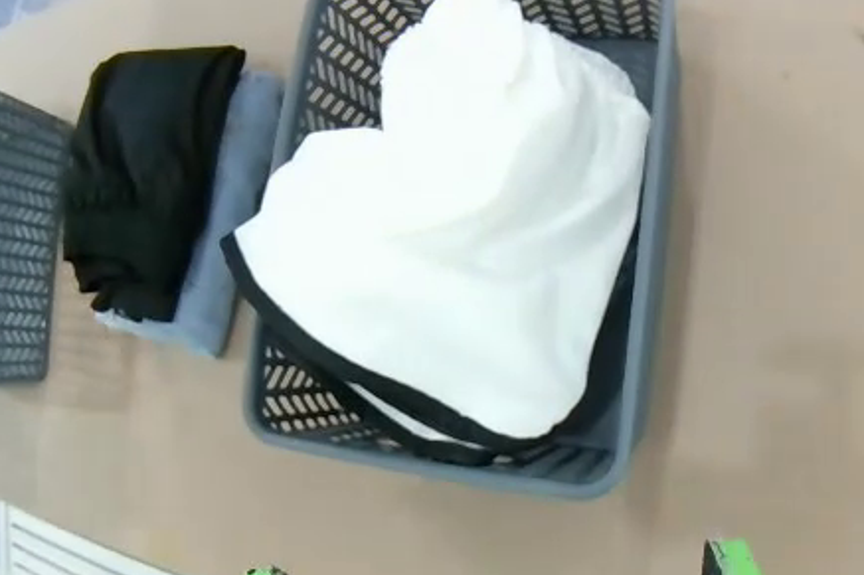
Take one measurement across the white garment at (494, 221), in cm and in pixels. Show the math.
True span ≈ 16.3 cm
Edges: (355, 130), (607, 296)
Span in pixels = √((607 - 355)² + (296 - 130)²) = 302 px
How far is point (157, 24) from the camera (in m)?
0.590
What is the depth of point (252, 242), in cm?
34.3
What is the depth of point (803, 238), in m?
0.426
